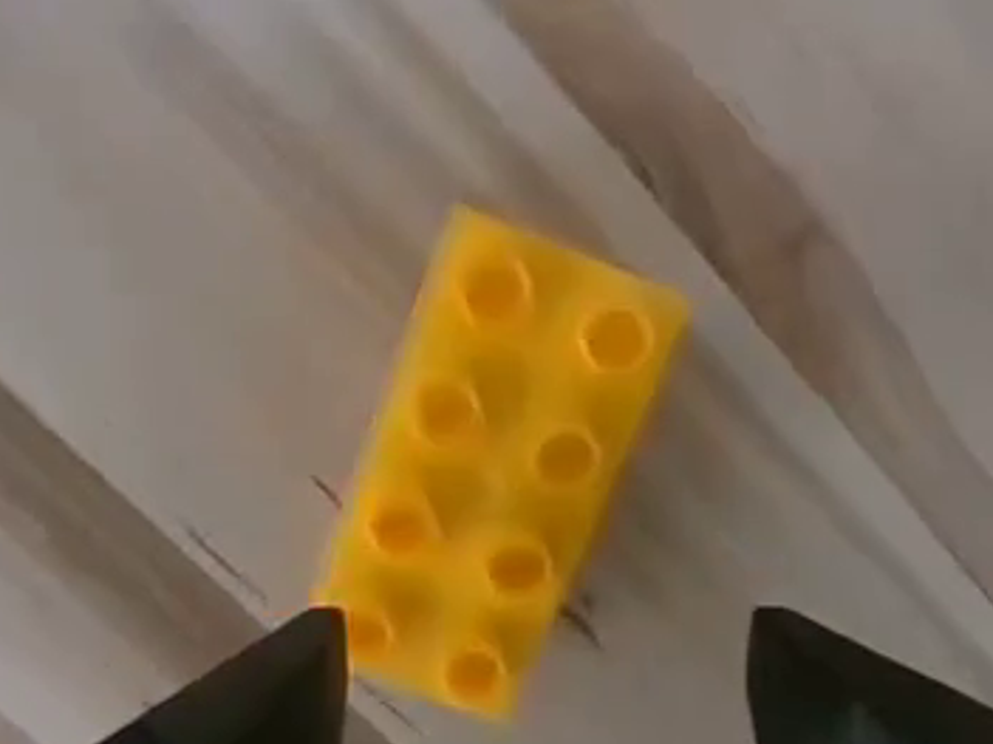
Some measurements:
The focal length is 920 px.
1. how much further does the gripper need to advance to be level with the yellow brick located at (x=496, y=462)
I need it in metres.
0.015 meters.
